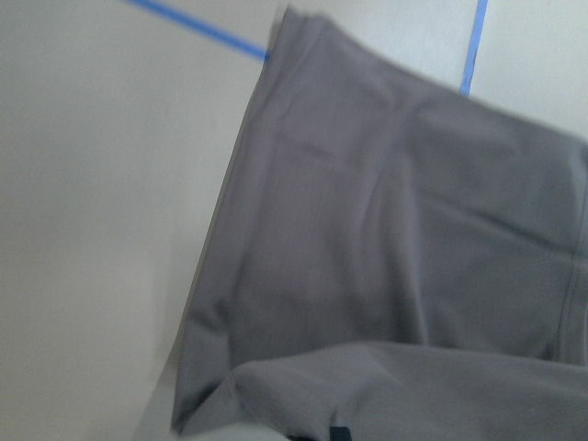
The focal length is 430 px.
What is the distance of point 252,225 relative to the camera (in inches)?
12.41

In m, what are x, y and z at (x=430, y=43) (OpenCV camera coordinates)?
(0.123, -0.163, 0.387)

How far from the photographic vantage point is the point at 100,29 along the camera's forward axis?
311mm

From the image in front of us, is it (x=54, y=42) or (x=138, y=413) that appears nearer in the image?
(x=138, y=413)

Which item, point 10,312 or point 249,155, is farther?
point 249,155

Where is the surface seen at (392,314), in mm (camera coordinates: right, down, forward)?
(76, 71, 332)

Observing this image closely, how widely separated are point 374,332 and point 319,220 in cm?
9.6

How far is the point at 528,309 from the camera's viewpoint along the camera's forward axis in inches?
14.63

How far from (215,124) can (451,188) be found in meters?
0.205

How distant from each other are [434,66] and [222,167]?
21.5 centimetres

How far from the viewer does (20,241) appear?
27.7 cm

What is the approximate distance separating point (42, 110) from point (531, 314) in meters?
0.418

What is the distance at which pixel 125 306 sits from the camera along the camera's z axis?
0.944 ft

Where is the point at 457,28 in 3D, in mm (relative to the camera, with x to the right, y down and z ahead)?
(152, -182, 398)

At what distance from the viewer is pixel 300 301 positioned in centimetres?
31.4

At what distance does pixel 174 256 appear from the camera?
0.986 ft

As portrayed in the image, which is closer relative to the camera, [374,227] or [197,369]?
[197,369]

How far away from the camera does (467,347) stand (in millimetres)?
349

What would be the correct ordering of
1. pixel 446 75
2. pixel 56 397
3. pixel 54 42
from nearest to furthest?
1. pixel 56 397
2. pixel 54 42
3. pixel 446 75

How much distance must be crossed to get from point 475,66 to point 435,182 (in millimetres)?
124

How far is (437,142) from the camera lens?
0.372m

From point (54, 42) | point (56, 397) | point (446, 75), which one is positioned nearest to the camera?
point (56, 397)

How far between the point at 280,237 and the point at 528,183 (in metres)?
0.241
